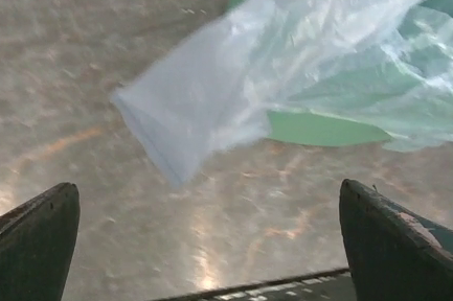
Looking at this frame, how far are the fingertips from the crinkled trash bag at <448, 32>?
209 millimetres
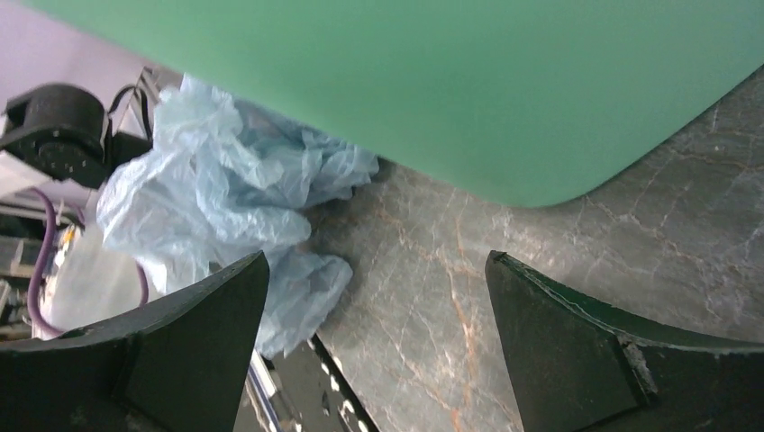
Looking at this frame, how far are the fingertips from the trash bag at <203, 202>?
100 millimetres
